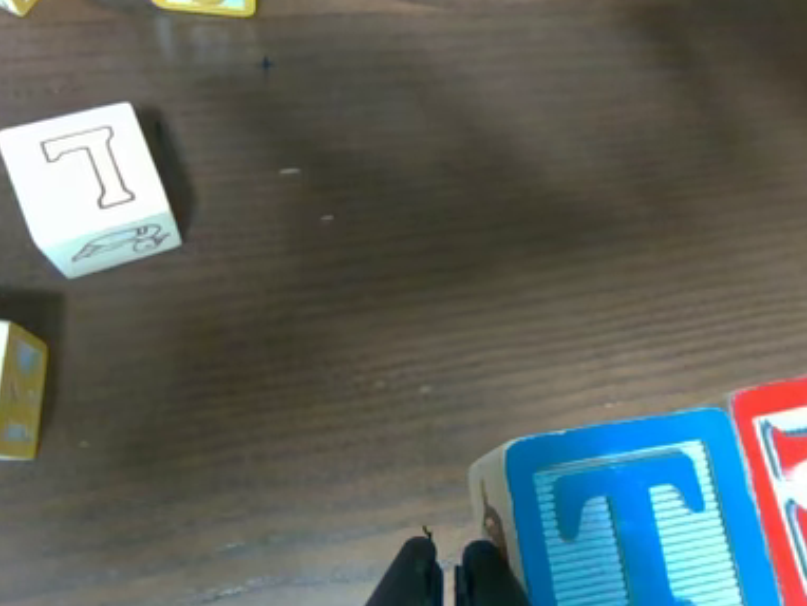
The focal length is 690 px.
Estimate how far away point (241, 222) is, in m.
0.195
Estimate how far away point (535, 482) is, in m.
0.080
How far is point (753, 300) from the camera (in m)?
0.238
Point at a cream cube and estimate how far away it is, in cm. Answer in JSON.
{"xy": [74, 155], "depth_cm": 15.8}
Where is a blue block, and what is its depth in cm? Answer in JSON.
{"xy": [643, 550], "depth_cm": 7.9}
